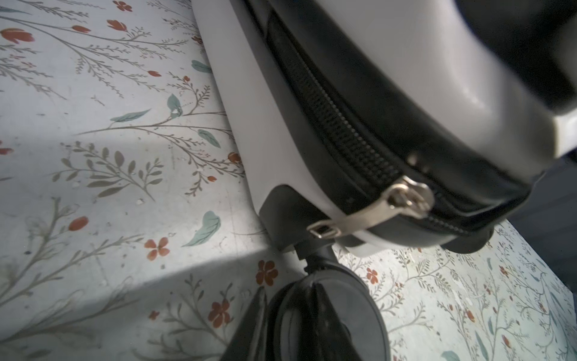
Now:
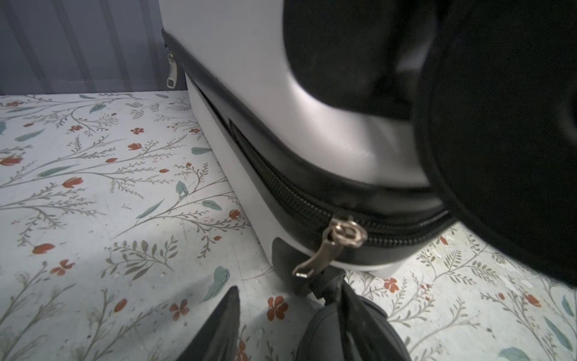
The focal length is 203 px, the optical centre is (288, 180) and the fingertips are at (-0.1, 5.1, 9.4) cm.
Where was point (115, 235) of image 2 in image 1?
[78, 132]
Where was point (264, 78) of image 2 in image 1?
out of view
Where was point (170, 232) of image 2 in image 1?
[155, 153]
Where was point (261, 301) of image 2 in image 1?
[251, 262]
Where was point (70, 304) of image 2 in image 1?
[4, 204]
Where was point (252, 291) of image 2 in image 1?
[244, 248]
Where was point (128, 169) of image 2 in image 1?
[105, 51]
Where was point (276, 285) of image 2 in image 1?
[268, 249]
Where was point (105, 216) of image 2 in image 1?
[65, 102]
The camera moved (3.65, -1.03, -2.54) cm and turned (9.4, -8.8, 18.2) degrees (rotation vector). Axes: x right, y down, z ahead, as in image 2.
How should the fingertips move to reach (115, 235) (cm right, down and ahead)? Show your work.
In image 1: (78, 132)
Lens distortion: small
Corrected for the turn = (78, 132) rotated by (-9.4, 8.8, -18.2) degrees = (135, 224)
Shift in x = 135 − 115 = 20 px
Pixels from centre = 135 − 288 = -153 px
Depth = (focal length × move right − pixels from centre × move ahead) / shift = (203 × 3.65 − (-153) × (-2.54)) / 20 = (740.95 − 388.62) / 20 = 352.33 / 20 = 17.6 cm
Right of the camera ≈ -15.1 cm
Down from the camera ≈ 4.5 cm
From the fingertips = (right, down, depth) − fingertips = (-15.1, 4.5, 17.6) − (-0.1, 5.1, 9.4) = (-15.0, -0.6, 8.2) cm
Between the fingers? no
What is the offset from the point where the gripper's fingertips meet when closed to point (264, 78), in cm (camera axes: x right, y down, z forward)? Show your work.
In image 1: out of view, so can't triangulate
Depth by eye ≈ 8.0 cm
Right of the camera ≈ -1.0 cm
Down from the camera ≈ -3.8 cm
From the fingertips = (right, down, depth) − fingertips = (-1.0, -3.8, 8.0) − (-0.1, 5.1, 9.4) = (-0.9, -8.9, -1.4) cm
Between the fingers? no
